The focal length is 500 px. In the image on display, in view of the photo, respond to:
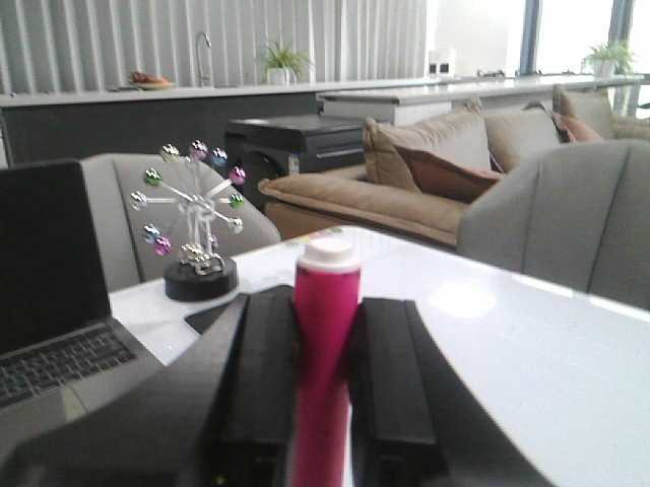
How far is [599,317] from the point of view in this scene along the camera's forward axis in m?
0.633

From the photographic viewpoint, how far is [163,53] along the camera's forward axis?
12.002 ft

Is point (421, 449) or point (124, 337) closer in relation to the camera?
point (421, 449)

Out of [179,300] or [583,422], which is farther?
[179,300]

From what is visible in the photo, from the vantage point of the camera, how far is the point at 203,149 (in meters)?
0.681

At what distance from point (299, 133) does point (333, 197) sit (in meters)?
0.457

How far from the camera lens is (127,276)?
0.902m

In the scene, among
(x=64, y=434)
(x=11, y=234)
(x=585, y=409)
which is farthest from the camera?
(x=11, y=234)

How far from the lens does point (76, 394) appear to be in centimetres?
48.4

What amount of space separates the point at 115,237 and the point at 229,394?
0.892 m

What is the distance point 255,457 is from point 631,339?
635 millimetres

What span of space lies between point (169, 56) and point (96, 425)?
398.6cm

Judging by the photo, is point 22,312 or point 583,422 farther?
point 22,312

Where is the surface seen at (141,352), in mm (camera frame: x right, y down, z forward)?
(-203, 145, 553)

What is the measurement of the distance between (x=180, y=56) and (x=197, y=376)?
13.130 ft

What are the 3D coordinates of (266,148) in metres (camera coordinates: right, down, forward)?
(-0.249, -0.305, 2.093)

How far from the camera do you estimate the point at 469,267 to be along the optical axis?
79.2 centimetres

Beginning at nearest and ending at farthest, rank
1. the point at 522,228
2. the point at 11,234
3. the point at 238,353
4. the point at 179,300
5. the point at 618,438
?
1. the point at 238,353
2. the point at 618,438
3. the point at 11,234
4. the point at 179,300
5. the point at 522,228

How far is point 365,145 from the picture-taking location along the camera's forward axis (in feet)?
6.077

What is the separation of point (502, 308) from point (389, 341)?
612mm

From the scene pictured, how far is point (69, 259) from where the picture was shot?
596mm

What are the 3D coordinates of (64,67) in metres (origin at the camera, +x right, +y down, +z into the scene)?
(-1.749, -1.028, 3.362)

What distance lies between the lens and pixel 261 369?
0.086 metres
